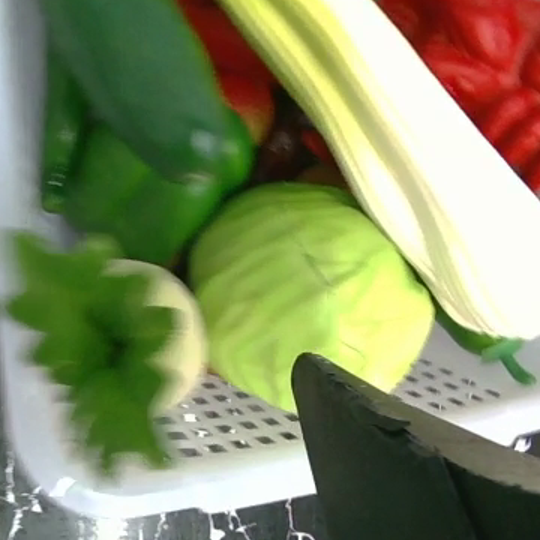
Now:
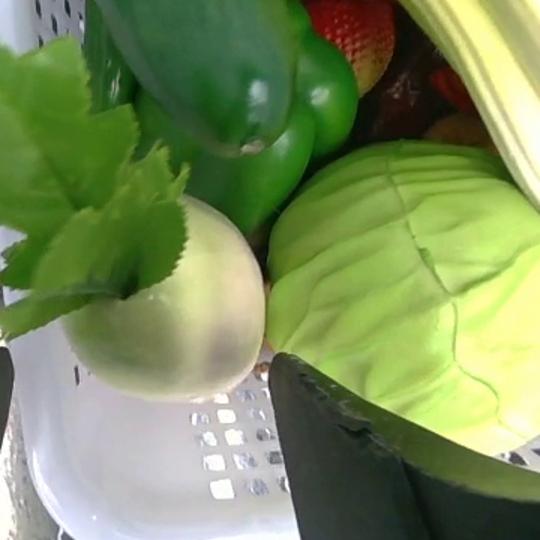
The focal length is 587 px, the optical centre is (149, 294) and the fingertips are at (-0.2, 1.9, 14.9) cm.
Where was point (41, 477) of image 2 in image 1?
[24, 454]
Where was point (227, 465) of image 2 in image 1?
[189, 436]
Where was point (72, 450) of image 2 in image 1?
[50, 432]
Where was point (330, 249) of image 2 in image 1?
[243, 257]
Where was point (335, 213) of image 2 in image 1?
[244, 231]
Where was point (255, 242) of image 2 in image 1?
[176, 261]
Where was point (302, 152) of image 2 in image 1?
[215, 188]
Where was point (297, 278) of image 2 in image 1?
[219, 279]
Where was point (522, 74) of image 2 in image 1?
[365, 136]
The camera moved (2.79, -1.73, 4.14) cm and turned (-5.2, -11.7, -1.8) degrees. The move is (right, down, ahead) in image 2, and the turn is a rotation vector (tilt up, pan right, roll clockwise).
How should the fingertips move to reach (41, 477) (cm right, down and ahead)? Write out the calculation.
Match in image 1: (24, 454)
Lens distortion: small
With the camera's turn undone = (24, 454) rotated by (5.2, 11.7, 1.8) degrees = (143, 393)
Parallax in x = 143 - 41 = 102 px
Pixels from centre = 143 - 149 = -6 px
Depth = (focal length × move right - pixels from centre × move ahead) / parallax = (587 × 2.79 - (-6) × 4.14) / 102 = (1637.73 - (-24.84)) / 102 = 1662.57 / 102 = 16.3 cm
Right of the camera = (x - centre x) × depth / focal length = (41 - 149) × 16.3 / 587 = -3.0 cm
Down from the camera = (y - centre y) × depth / focal length = (477 - 294) × 16.3 / 587 = 5.1 cm
Offset = (right, down, depth) - fingertips = (-3.0, 5.1, 16.3) - (-0.2, 1.9, 14.9) = (-2.8, 3.2, 1.4) cm
Between the fingers? no
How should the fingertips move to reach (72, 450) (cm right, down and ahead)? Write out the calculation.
Match in image 1: (50, 432)
Lens distortion: small
With the camera's turn undone = (50, 432) rotated by (5.2, 11.7, 1.8) degrees = (168, 374)
Parallax in x = 168 - 72 = 96 px
Pixels from centre = 168 - 149 = 19 px
Depth = (focal length × move right - pixels from centre × move ahead) / parallax = (587 × 2.79 - 19 × 4.14) / 96 = (1637.73 - 78.66) / 96 = 1559.07 / 96 = 16.2 cm
Right of the camera = (x - centre x) × depth / focal length = (72 - 149) × 16.2 / 587 = -2.1 cm
Down from the camera = (y - centre y) × depth / focal length = (450 - 294) × 16.2 / 587 = 4.3 cm
Offset = (right, down, depth) - fingertips = (-2.1, 4.3, 16.2) - (-0.2, 1.9, 14.9) = (-1.9, 2.4, 1.3) cm
Between the fingers? no
